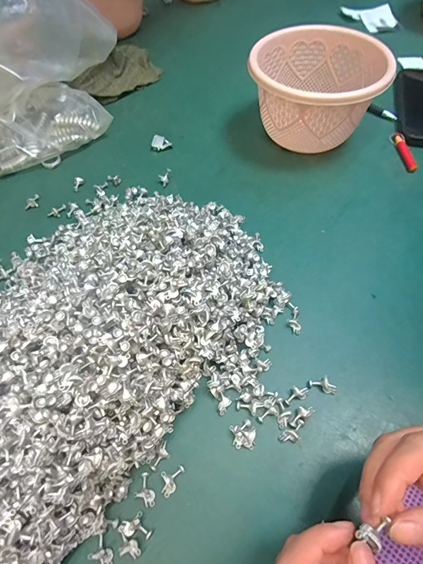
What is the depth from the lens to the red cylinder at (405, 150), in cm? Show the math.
Opposite edges: (395, 133), (414, 172)
Actual size parallel to the image plane ≈ 5.0 cm
Size in pixels = √((414 - 395)² + (172 - 133)²) = 43 px
Focal length ≈ 350 px
Depth = focal length × actual size / size in pixels = 350 × 5.0 / 43 = 40.7 cm
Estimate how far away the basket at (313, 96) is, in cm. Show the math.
Opposite edges: (247, 70), (397, 70)
Actual size parallel to the image plane ≈ 17.2 cm
Size in pixels = 397 - 247 = 150 px
Depth = focal length × actual size / size in pixels = 350 × 17.2 / 150 = 40.1 cm
